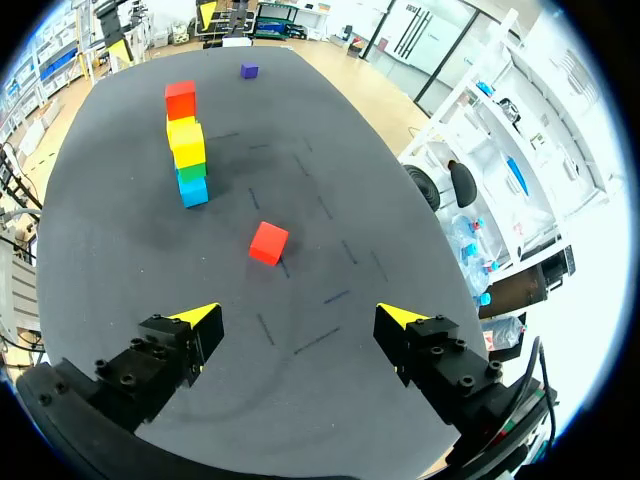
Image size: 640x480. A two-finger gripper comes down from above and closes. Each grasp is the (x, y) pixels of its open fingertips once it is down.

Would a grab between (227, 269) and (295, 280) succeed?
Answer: No

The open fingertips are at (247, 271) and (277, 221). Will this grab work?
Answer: Yes

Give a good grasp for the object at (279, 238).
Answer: [[245, 238], [289, 256]]

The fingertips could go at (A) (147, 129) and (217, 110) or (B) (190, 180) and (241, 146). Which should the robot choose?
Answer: A

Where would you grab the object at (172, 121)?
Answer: [[156, 128], [207, 113]]

